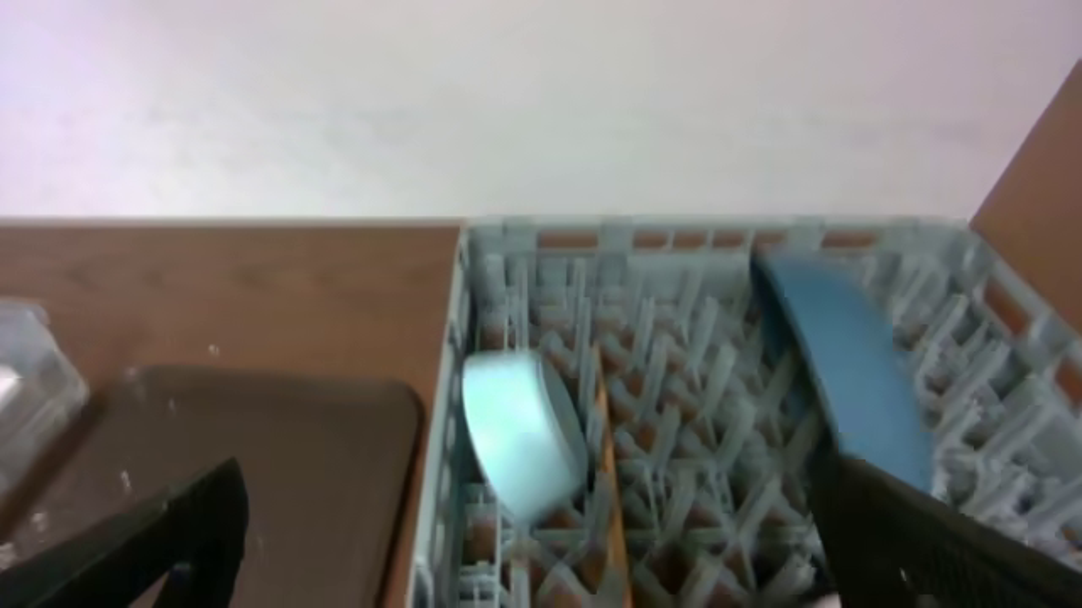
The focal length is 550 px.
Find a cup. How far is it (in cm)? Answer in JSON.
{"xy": [526, 429], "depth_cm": 33.7}
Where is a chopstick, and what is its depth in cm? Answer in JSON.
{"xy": [616, 526], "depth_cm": 7.1}
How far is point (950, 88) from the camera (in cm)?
58.1
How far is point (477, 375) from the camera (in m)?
0.360
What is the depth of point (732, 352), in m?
0.420
